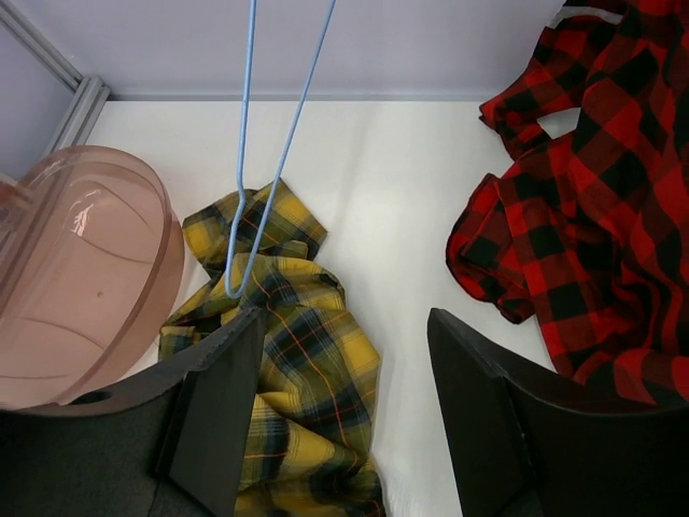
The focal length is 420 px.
How much distance lies between the surface at (x=410, y=435) and the surface at (x=389, y=285), point to point?

201 mm

From this vantage point, how far off is the surface at (x=588, y=17)?

518 mm

What's the distance to the surface at (x=3, y=310) from the camera position?

709 mm

The surface at (x=177, y=306) — depth?

660 mm

I'd like to know how much farther the surface at (x=136, y=291) is than the surface at (x=410, y=435) from where the camera is.

161 mm

Estimate the distance from the camera to the surface at (x=389, y=285).

605 mm

